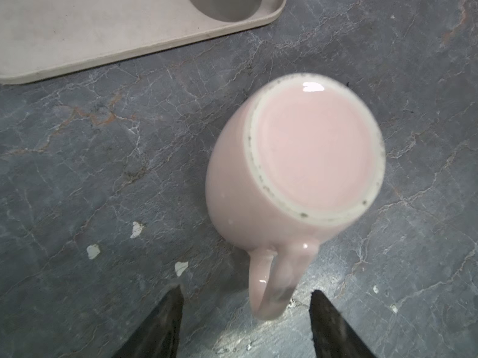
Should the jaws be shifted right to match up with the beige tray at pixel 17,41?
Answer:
no
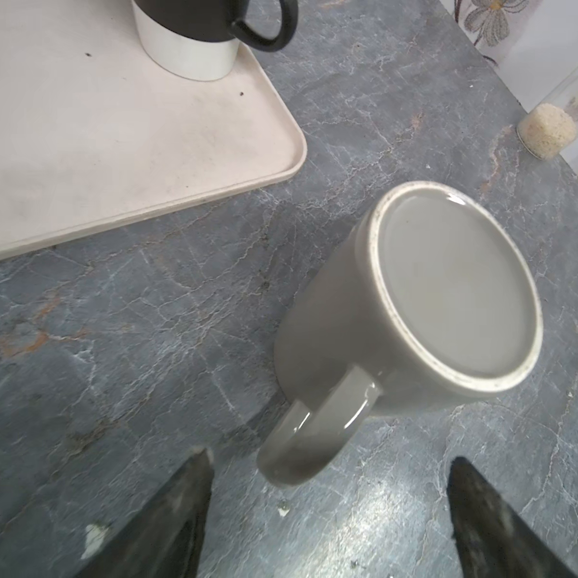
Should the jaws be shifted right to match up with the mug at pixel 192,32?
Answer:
no
